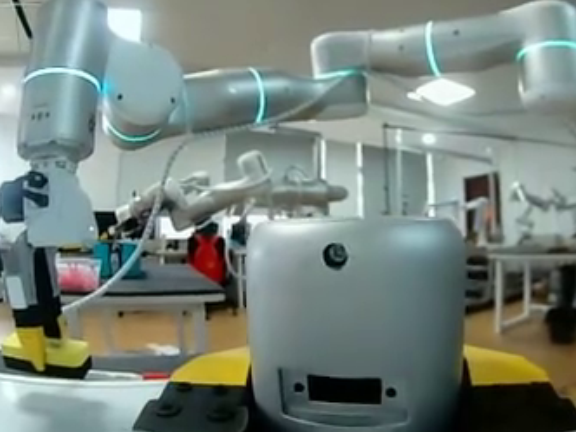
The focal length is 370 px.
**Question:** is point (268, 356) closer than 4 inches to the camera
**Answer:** yes

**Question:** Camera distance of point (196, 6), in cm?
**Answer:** The depth is 245.7 centimeters.

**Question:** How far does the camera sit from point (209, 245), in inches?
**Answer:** Roughly 157.8 inches.

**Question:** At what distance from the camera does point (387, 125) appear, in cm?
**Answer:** 456.4 centimeters or so.

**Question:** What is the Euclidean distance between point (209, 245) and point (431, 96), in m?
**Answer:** ~3.068 meters

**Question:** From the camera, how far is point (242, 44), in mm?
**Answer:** Its depth is about 3070 millimeters.

